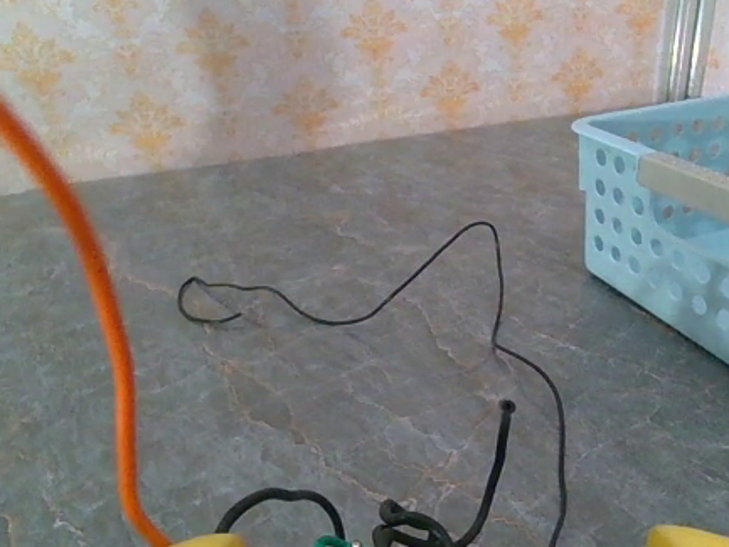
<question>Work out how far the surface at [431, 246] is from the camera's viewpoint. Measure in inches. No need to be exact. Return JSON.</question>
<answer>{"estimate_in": 16}</answer>
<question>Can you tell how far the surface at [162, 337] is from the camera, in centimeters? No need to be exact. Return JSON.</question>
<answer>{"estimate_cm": 35}</answer>
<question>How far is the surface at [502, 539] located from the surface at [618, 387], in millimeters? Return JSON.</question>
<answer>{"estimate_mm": 95}</answer>
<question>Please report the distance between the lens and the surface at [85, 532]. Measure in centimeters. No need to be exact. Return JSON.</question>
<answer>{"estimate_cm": 23}</answer>
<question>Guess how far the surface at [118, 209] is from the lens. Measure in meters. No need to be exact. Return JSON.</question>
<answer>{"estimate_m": 0.52}</answer>
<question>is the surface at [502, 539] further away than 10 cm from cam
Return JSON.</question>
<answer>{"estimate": true}</answer>
